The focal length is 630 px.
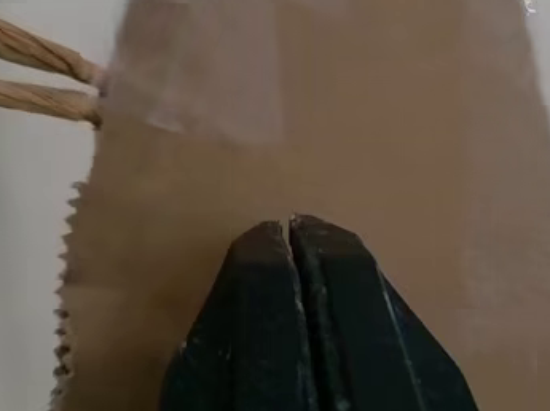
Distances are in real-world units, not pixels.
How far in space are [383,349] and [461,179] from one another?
0.071m

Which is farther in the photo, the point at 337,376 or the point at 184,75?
the point at 184,75

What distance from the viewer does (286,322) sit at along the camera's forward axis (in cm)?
6.9

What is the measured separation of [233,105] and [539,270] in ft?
0.255

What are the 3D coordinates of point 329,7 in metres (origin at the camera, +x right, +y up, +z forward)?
(0.011, 0.039, 0.123)

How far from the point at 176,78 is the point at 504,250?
7.5cm

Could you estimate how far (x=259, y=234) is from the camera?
8.2 cm

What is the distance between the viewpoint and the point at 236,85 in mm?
108

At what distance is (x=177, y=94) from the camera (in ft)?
0.331

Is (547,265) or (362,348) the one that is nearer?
(362,348)

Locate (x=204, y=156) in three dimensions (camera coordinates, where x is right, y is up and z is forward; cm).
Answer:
(-1.1, 0.8, 10.0)

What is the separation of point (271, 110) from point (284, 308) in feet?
0.158

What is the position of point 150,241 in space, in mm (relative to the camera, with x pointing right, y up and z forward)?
(-18, -5, 89)

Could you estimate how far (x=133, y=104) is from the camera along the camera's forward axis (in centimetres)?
9.7

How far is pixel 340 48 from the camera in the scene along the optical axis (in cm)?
12.1

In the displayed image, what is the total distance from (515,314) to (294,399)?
0.258 ft

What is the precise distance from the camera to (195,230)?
9.4 cm

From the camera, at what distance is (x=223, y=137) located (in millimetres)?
103

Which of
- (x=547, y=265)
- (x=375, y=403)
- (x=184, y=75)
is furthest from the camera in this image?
(x=547, y=265)

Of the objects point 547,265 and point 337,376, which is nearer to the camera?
point 337,376

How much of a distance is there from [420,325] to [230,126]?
49 mm

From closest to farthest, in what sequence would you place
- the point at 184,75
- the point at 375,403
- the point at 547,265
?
1. the point at 375,403
2. the point at 184,75
3. the point at 547,265

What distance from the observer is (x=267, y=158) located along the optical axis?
10.6cm
